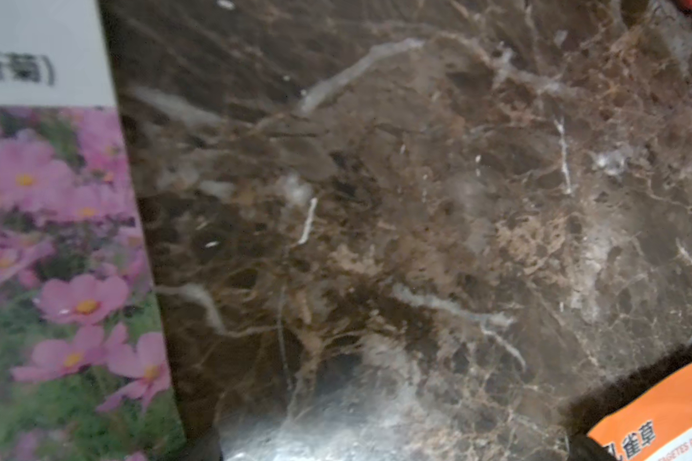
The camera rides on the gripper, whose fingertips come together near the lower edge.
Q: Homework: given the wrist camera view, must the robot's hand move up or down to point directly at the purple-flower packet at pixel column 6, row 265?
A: Up
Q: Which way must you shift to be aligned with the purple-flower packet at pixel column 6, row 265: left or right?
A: Left
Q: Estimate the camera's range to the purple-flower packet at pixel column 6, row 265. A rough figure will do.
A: 72 mm
